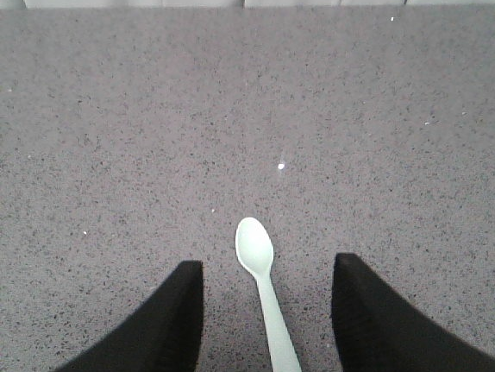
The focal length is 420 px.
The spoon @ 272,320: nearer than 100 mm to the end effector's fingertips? no
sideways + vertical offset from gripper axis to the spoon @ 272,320 right 6 mm, then down 157 mm
